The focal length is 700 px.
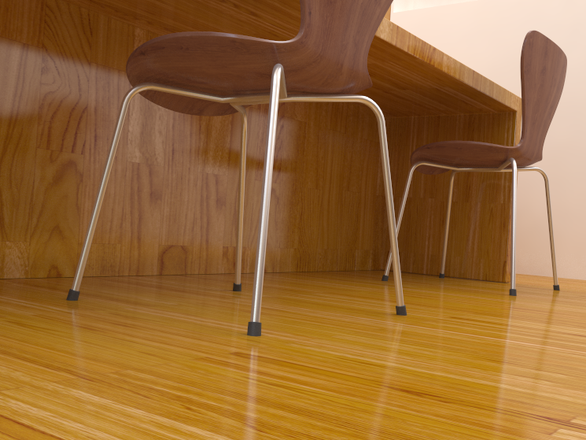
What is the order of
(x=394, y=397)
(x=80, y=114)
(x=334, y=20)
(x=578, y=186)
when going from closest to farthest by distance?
(x=394, y=397) < (x=334, y=20) < (x=80, y=114) < (x=578, y=186)

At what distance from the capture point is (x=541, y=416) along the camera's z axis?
56 centimetres

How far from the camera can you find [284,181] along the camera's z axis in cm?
204

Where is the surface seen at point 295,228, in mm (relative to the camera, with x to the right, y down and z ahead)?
(6, 26, 2098)

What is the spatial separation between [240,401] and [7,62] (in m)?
1.00

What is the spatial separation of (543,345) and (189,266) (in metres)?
0.97

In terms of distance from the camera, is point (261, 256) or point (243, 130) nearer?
point (261, 256)

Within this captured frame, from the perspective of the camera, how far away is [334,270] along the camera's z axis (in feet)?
7.54

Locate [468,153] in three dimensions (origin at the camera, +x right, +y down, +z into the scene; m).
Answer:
(0.47, -0.18, 1.93)

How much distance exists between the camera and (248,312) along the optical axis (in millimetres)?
1078

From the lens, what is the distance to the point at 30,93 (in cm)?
133

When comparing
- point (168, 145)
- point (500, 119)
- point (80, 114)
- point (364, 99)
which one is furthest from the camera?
point (500, 119)

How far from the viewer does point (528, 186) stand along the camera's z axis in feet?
9.97

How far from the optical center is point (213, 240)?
1793mm

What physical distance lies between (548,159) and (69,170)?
2206mm

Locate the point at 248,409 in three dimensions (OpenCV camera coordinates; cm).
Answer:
(-3, 14, 51)

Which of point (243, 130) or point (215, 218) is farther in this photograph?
point (215, 218)

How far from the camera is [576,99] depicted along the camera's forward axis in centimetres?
295

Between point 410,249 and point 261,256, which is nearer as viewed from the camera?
point 261,256

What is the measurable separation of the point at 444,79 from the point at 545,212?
1.32 meters

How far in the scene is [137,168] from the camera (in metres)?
1.56

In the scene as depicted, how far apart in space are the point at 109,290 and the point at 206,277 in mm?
450

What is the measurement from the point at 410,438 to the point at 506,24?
2.96 meters
